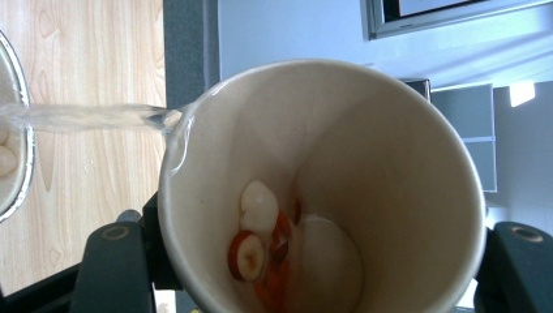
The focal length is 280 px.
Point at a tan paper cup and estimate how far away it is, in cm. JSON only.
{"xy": [317, 127], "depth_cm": 11.5}
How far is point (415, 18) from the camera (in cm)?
130.3
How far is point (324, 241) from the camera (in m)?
0.145
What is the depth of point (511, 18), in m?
1.173
